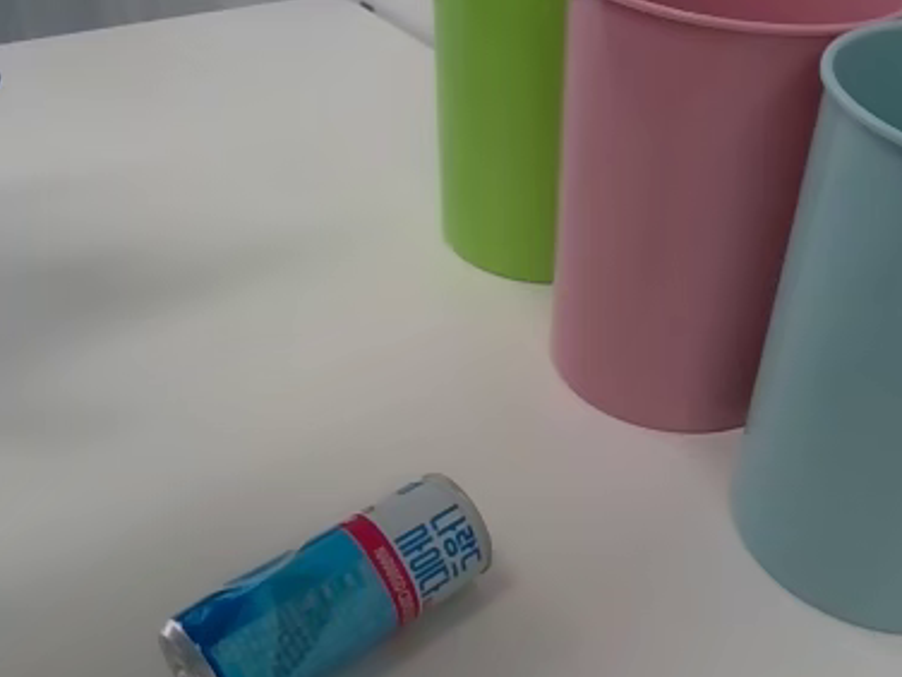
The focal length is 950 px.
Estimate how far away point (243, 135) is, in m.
0.770
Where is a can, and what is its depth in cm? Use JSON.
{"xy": [243, 651], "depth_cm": 35.4}
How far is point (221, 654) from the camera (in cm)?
34.9
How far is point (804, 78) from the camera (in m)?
0.400
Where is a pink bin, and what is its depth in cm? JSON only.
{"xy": [689, 92], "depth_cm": 41.2}
